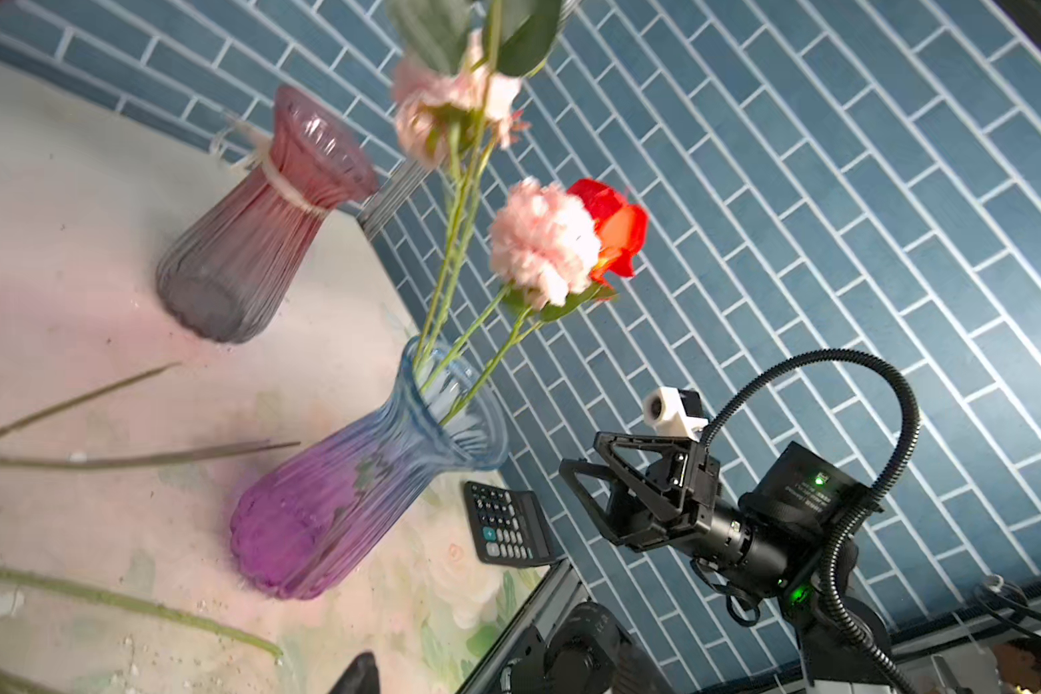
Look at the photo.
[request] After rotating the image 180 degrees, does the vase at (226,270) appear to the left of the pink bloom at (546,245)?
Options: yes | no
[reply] no
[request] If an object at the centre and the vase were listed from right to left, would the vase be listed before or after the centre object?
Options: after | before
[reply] after
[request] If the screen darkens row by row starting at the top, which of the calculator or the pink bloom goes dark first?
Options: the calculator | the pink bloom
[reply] the pink bloom
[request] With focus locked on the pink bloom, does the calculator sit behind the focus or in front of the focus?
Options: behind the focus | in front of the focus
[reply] behind the focus
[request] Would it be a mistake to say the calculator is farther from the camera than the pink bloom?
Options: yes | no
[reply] no
